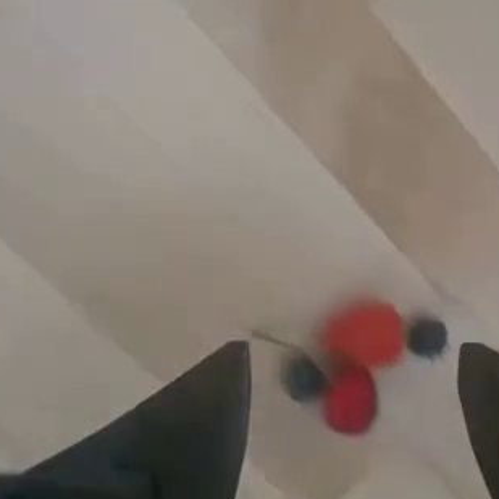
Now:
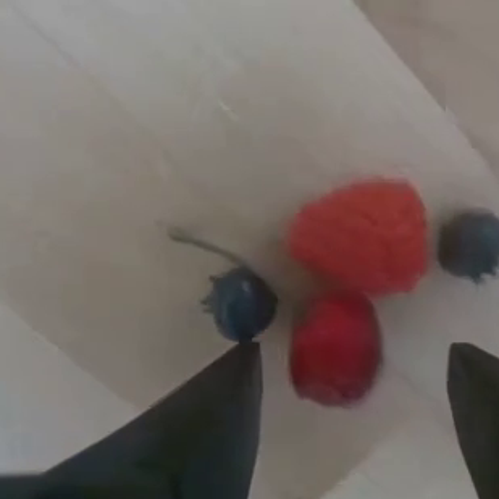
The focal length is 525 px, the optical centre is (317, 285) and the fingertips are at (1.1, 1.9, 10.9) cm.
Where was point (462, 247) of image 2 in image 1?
[423, 341]
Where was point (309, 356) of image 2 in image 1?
[336, 408]
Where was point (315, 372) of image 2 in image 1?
[339, 418]
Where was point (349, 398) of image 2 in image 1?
[362, 430]
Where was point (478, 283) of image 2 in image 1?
[433, 362]
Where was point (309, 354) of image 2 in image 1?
[336, 407]
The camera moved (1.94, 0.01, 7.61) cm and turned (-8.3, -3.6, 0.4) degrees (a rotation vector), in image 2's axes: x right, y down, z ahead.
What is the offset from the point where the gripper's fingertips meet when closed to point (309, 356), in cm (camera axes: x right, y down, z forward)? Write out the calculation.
Match in image 1: (336, 408)
Lens distortion: small
With the camera's turn undone = (336, 408) rotated by (8.3, 3.6, -0.4) degrees = (369, 330)
Parallax in x = 369 - 309 = 60 px
Pixels from centre = 369 - 317 = 52 px
Depth = (focal length × move right - pixels from centre × move ahead) / parallax = (525 × 1.94 - 52 × 7.61) / 60 = (1018.5 - 395.72) / 60 = 622.78 / 60 = 10.4 cm
Right of the camera = (x - centre x) × depth / focal length = (309 - 317) × 10.4 / 525 = -0.2 cm
Down from the camera = (y - centre y) × depth / focal length = (356 - 285) × 10.4 / 525 = 1.4 cm
From the fingertips = (right, down, depth) - fingertips = (-0.2, 1.4, 10.4) - (1.1, 1.9, 10.9) = (-1.3, -0.5, -0.5) cm
If I closed now, would that point be between the fingertips? yes
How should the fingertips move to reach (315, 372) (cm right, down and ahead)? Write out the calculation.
Match in image 1: (339, 418)
Lens distortion: small
With the camera's turn undone = (339, 418) rotated by (8.3, 3.6, -0.4) degrees = (372, 340)
Parallax in x = 372 - 315 = 57 px
Pixels from centre = 372 - 317 = 55 px
Depth = (focal length × move right - pixels from centre × move ahead) / parallax = (525 × 1.94 - 55 × 7.61) / 57 = (1018.5 - 418.55) / 57 = 599.95 / 57 = 10.5 cm
Right of the camera = (x - centre x) × depth / focal length = (315 - 317) × 10.5 / 525 = 0.0 cm
Down from the camera = (y - centre y) × depth / focal length = (372 - 285) × 10.5 / 525 = 1.7 cm
From the fingertips = (right, down, depth) - fingertips = (0.0, 1.7, 10.5) - (1.1, 1.9, 10.9) = (-1.1, -0.2, -0.4) cm
If I closed now, would that point be between the fingertips? yes
